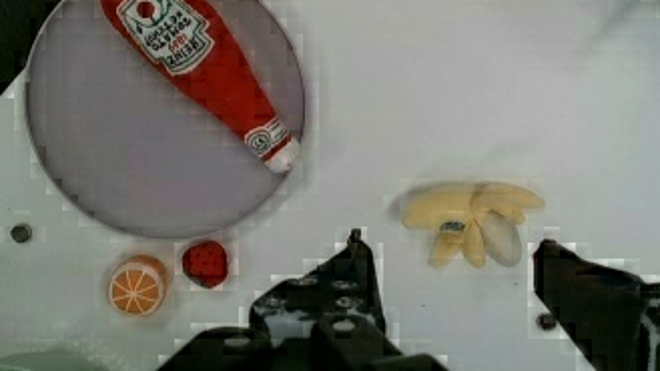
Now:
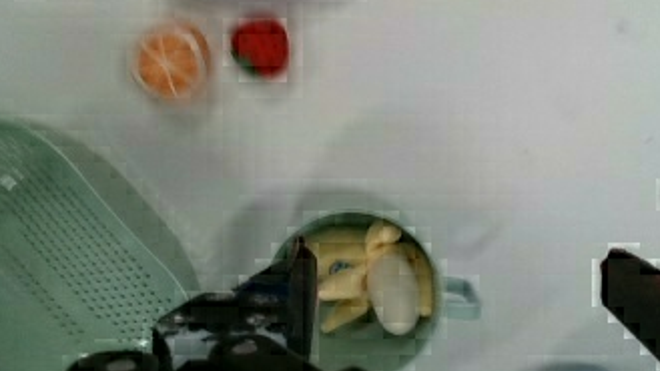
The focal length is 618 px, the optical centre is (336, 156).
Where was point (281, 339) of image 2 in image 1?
on the gripper
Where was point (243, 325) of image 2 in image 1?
on the gripper
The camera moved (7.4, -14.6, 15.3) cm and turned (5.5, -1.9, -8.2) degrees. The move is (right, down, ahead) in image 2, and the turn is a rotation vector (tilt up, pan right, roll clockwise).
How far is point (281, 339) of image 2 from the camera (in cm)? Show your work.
Match in image 1: it moves with the camera, so can't triangulate
Depth ≈ 11.0 cm
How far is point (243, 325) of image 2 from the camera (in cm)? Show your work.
Match in image 1: it moves with the camera, so can't triangulate
Depth ≈ 11.5 cm
